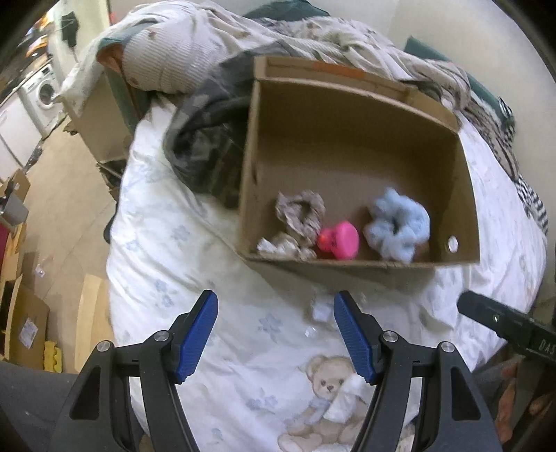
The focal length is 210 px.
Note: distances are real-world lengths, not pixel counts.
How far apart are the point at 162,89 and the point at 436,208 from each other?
0.572 metres

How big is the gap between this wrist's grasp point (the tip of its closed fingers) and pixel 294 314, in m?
0.103

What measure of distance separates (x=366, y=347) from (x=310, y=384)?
0.162 meters

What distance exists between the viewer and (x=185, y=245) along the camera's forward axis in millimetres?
239

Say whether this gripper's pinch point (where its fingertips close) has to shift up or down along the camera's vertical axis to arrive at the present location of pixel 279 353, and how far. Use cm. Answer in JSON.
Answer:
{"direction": "down", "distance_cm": 8.7}

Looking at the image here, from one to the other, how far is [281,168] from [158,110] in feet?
1.110

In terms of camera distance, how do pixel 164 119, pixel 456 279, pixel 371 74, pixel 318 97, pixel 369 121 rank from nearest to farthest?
pixel 318 97
pixel 369 121
pixel 456 279
pixel 371 74
pixel 164 119

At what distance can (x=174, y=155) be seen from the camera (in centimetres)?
23.8

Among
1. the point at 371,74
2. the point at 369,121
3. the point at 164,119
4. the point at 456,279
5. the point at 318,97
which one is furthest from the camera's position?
the point at 164,119

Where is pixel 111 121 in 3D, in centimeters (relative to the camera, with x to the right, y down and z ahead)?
(-59.2, -41.3, 51.8)

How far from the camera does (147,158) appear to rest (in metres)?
0.302

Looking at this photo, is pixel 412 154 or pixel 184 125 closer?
pixel 184 125

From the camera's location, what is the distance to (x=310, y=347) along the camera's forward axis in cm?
20.5

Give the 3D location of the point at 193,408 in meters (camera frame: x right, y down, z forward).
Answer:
(-0.087, 0.181, 0.159)

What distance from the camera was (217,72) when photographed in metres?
0.275

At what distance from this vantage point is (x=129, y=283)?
0.212 meters

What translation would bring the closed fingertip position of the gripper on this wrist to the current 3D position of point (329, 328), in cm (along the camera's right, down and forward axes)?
(5.9, 6.6, 8.4)

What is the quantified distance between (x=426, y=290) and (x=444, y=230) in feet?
0.297

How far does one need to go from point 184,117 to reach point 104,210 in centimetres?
85.2

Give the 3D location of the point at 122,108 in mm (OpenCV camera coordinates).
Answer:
(-372, -310, 348)

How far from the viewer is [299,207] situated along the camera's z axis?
237 mm

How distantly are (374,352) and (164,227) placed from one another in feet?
0.857

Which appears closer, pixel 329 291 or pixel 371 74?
pixel 329 291

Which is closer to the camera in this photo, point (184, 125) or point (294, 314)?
point (294, 314)

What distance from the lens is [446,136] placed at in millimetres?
207

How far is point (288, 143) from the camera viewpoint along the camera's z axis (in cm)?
28.1

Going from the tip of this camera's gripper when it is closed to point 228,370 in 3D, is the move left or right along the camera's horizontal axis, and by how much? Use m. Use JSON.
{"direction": "left", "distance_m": 0.049}
